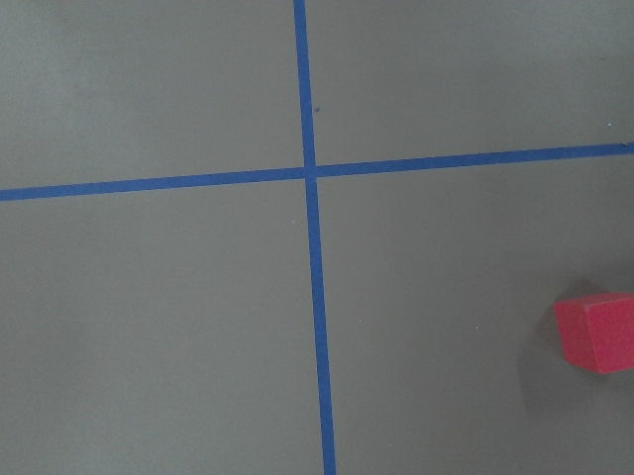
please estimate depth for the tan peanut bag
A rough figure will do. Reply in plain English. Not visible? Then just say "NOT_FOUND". NOT_FOUND
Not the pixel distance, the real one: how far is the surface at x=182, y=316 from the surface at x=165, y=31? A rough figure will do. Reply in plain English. The distance from the surface at x=182, y=316 to the surface at x=165, y=31 is 26 centimeters.
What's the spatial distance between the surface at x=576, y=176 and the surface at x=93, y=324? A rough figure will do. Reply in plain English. A straight line from the surface at x=576, y=176 to the surface at x=93, y=324 would be 44 centimeters long.
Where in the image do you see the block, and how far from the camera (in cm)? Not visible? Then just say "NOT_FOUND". x=594, y=332, 34 centimeters
